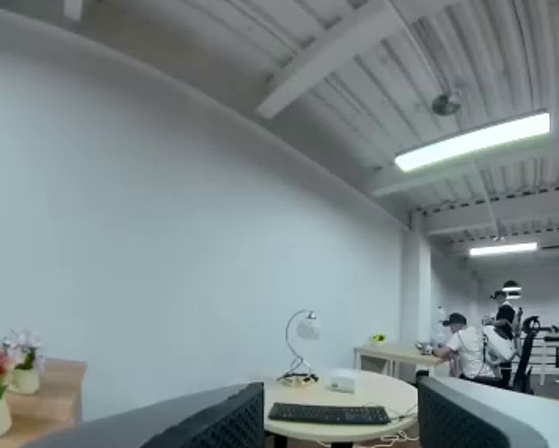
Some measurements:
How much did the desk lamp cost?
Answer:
I can't tell from the photo.
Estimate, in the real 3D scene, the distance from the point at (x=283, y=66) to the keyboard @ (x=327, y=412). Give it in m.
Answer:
around 2.32 m
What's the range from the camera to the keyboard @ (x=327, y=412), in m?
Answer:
around 0.67 m
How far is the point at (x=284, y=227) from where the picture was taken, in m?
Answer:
around 2.16 m
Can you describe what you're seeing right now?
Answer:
I see a large room with pale walls and a beamed ceiling, a round table holding a lamp and a black keyboard, flowers on the left, and people near desks in the background on the right.
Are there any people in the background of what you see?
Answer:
Yes, there are.
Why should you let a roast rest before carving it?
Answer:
Resting helps the meat hold on to its juices when it's cut.
